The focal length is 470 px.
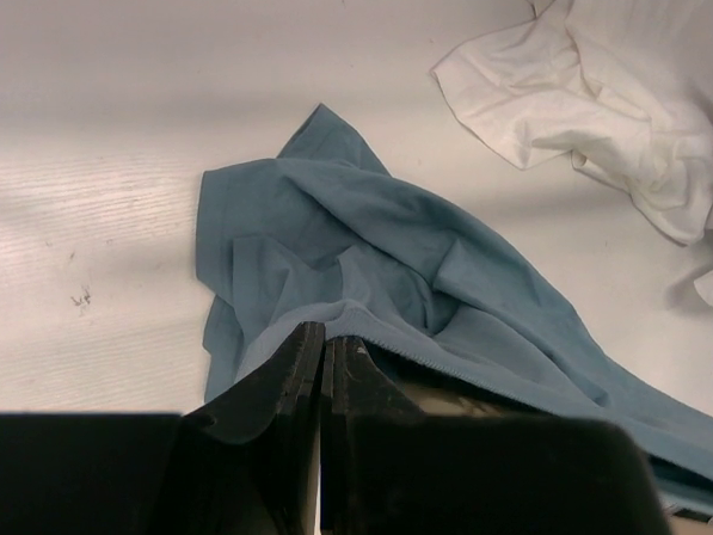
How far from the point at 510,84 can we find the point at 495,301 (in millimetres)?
246

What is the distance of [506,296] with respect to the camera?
0.475 m

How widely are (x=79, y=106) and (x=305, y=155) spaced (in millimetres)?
192

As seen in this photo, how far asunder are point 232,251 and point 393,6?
0.306m

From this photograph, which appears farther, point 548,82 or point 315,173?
point 548,82

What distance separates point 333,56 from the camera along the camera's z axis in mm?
461

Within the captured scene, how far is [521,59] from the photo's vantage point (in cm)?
52.7

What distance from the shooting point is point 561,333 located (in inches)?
19.52

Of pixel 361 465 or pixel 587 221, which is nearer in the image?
pixel 361 465

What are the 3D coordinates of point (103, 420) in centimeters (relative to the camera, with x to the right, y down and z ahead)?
(-1.9, 1.1, 3.3)

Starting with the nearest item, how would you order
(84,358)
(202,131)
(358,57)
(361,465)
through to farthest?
(361,465) → (84,358) → (202,131) → (358,57)

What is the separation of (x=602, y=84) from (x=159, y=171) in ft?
1.572

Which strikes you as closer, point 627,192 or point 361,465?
point 361,465

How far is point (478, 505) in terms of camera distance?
30 mm

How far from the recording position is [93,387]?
0.372 meters

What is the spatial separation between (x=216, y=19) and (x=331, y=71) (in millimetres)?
113

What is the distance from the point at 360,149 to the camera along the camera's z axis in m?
0.461

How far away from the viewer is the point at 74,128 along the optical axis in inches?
14.80

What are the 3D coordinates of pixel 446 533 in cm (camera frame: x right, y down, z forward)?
(0.6, 1.7, 2.9)

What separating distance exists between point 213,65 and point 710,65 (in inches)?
20.21

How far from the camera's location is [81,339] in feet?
1.214

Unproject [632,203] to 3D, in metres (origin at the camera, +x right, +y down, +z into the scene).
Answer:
(0.350, -0.081, 0.599)

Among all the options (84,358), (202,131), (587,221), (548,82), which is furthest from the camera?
(587,221)
